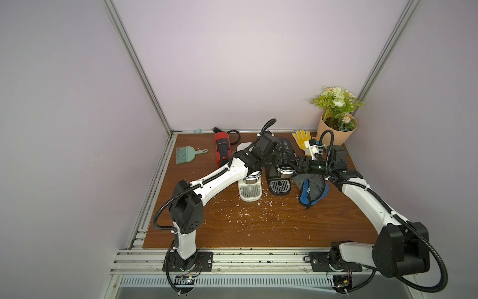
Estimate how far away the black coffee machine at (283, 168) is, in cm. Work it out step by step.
Real size ≈ 29.5 cm
Edges: (275, 195), (291, 140)
Size in pixels = √((291 − 275)² + (195 − 140)²) = 57 px
Focal length ≈ 180 px
Distance from the camera = focal length × real size ÷ size in pixels = 180 × 29.5 ÷ 57 = 93.2 cm
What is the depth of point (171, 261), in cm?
75.0
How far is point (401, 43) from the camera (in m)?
0.80
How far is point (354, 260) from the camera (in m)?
0.58
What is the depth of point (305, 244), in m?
0.80
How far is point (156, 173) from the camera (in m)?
1.10
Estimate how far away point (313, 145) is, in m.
0.74
